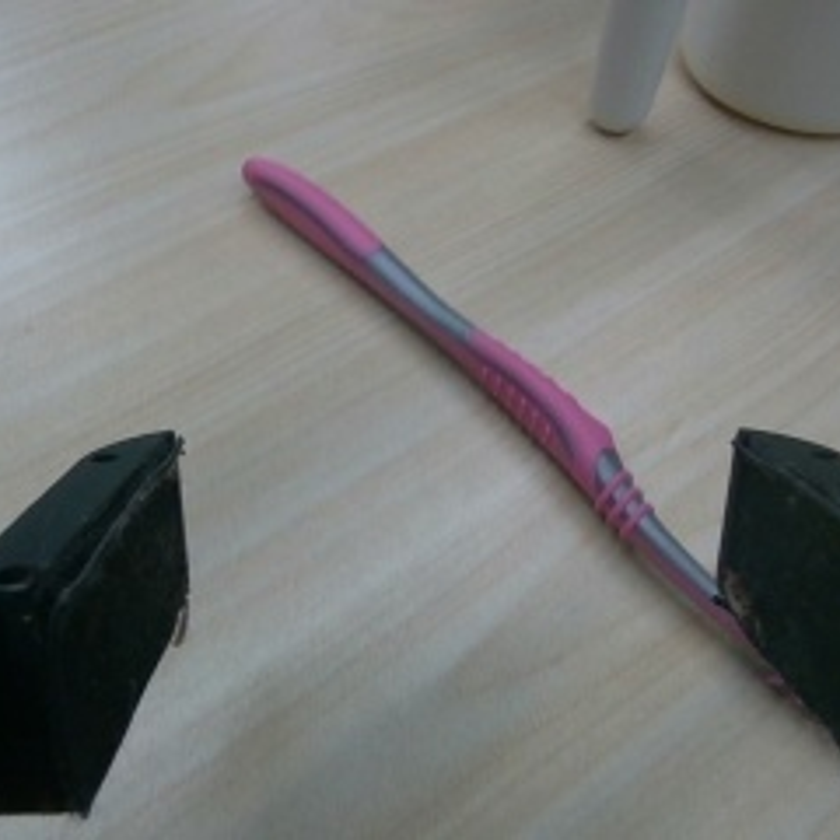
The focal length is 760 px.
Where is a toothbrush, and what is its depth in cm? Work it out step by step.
Pixel: (547, 411)
Opposite edges: (513, 419), (551, 378)
Size in the image = √((551 − 513)² + (419 − 378)²) = 56 px
Actual size ≈ 1.2 cm
Distance = focal length × actual size / size in the image = 760 × 1.2 / 56 = 16.3 cm
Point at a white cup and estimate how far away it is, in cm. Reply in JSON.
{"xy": [820, 64], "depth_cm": 19.8}
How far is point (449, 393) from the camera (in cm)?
16.4
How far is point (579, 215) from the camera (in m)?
0.20
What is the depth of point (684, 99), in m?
0.23
